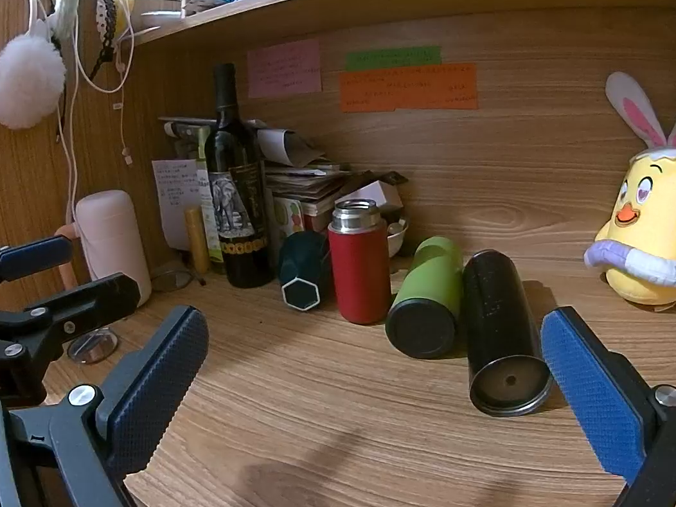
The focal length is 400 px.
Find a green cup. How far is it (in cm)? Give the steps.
Pixel: (421, 322)
Edge pixels: (398, 292), (460, 302)
Apparent size = √((460 − 398)² + (302 − 292)²) = 63 px
Physical size ≈ 5.9 cm
Distance = focal length × physical size ÷ apparent size = 400 × 5.9 ÷ 63 = 37.5 cm
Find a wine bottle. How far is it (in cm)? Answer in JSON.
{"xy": [232, 154], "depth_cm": 48.2}
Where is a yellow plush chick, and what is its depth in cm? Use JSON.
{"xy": [664, 215], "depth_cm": 32.6}
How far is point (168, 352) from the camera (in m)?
0.084
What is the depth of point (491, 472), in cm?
21.6
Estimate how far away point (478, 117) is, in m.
0.532
